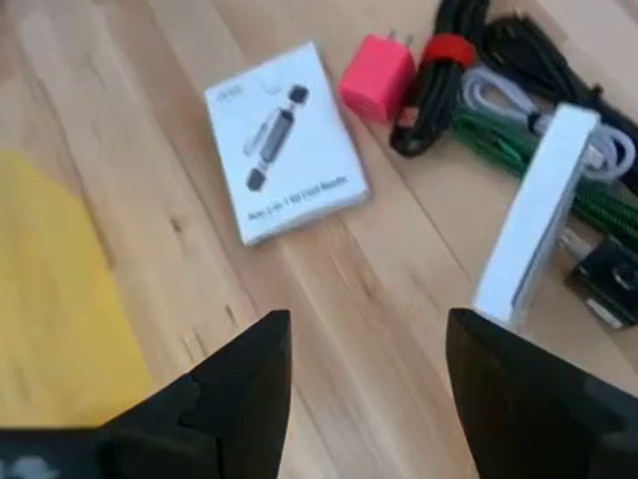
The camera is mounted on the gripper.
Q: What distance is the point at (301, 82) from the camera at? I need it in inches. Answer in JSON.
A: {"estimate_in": 13.7}
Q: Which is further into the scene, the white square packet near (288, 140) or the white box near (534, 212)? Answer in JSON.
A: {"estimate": "white square packet"}
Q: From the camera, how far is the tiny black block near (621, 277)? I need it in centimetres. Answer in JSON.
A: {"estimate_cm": 24.8}
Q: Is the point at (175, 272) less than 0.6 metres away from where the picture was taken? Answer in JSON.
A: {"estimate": true}
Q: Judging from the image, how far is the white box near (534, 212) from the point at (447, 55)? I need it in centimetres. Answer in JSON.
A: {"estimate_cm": 15.9}
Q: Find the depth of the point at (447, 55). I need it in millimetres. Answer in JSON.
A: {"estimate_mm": 311}
